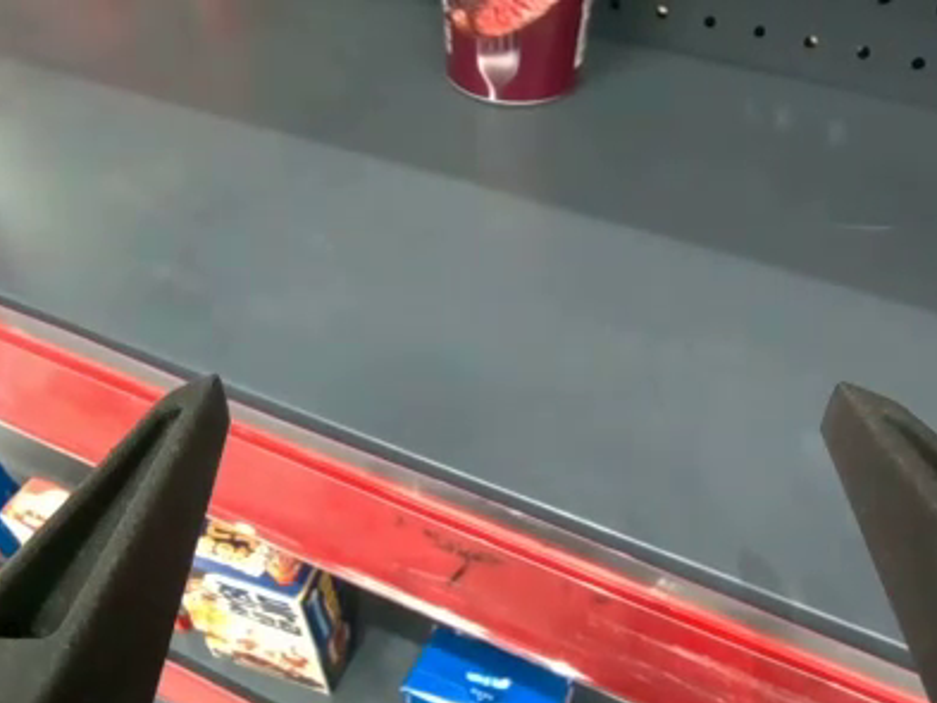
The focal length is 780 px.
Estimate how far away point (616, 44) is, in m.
0.427
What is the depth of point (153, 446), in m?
0.104
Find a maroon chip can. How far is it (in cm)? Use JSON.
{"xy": [530, 58], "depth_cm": 37.4}
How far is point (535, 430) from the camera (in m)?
0.268
